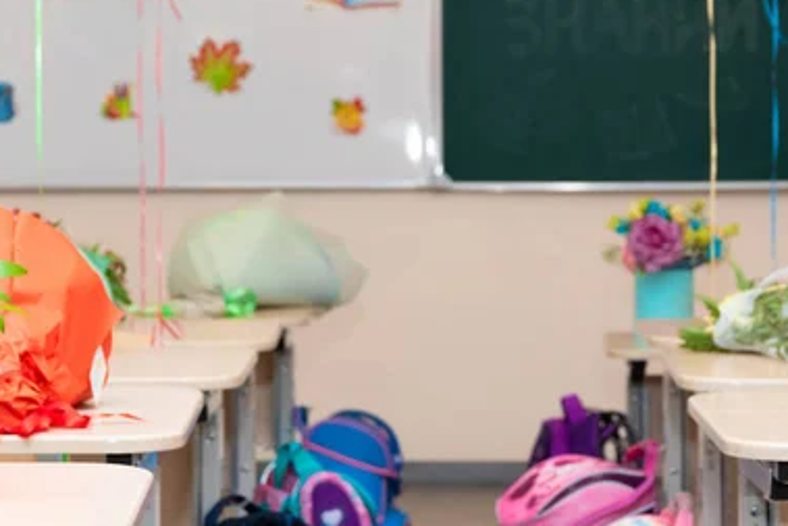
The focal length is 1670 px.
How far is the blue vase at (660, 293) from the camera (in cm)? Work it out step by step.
Opposite edges: (634, 293), (694, 293)
Actual span ~ 14.4 cm
Span in the image = 694 - 634 = 60 px
Distance = focal length * actual span / span in the image = 1670 * 14.4 / 60 = 400.8 cm
